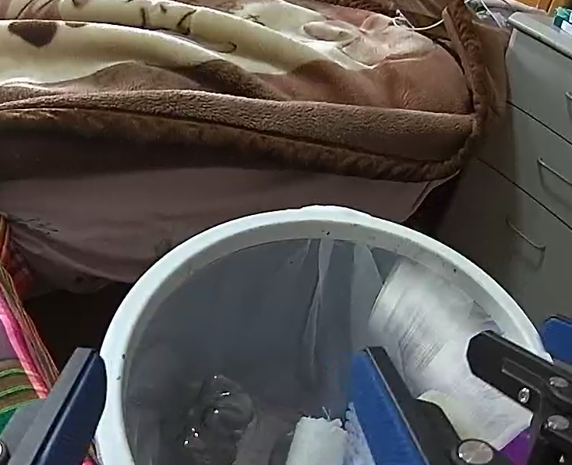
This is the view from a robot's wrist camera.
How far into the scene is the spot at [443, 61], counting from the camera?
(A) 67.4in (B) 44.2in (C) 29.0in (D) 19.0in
(C)
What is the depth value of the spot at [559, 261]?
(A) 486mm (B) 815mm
(B)
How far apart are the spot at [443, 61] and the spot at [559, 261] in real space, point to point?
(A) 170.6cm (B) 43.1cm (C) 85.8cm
(B)
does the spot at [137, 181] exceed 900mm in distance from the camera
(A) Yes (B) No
(B)
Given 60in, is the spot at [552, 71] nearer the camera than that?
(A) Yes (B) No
(A)
